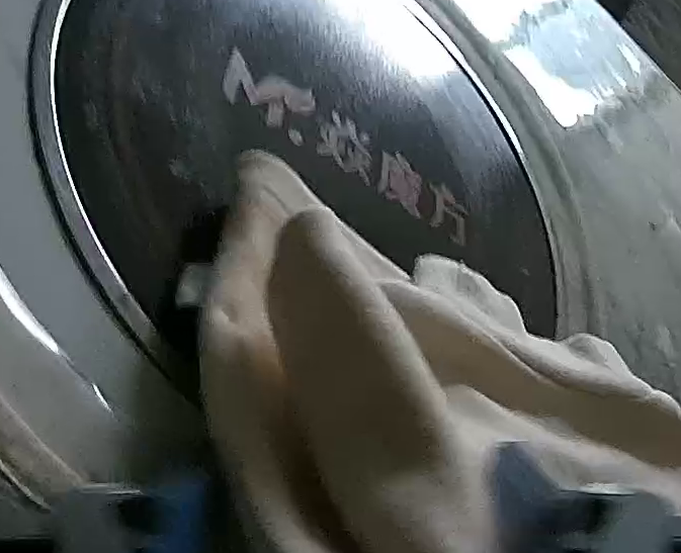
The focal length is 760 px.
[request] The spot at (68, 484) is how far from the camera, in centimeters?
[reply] Looks like 14.9 cm.
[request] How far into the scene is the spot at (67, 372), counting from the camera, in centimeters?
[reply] The depth is 16.2 cm.
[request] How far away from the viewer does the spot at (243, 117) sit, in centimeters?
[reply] I'd estimate 23.6 cm.
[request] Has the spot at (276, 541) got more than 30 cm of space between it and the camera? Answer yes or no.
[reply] No
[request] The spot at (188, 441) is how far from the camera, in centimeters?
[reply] Depth: 17.5 cm.
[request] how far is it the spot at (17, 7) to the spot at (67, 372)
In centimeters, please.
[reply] I get 10.8 cm.
